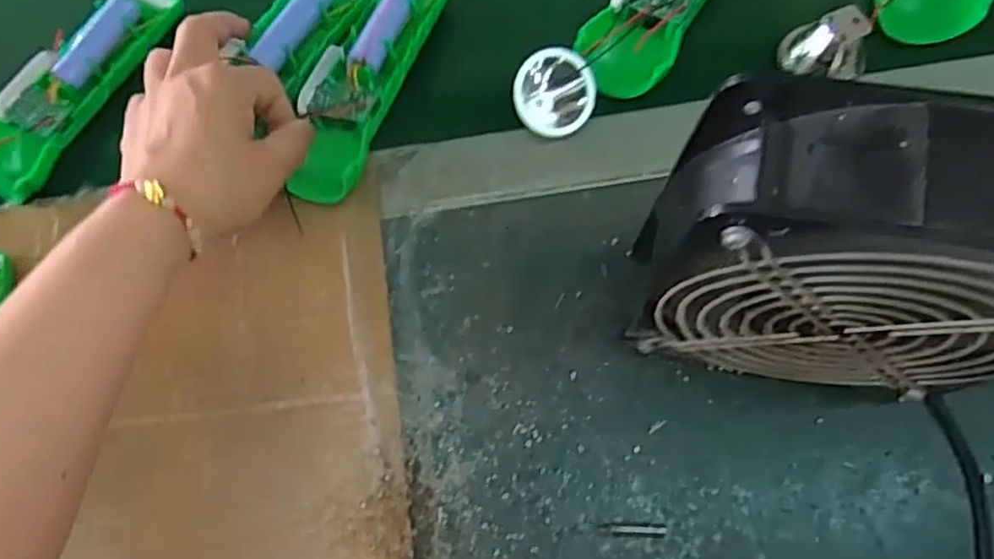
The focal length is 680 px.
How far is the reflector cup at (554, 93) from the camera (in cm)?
36.0
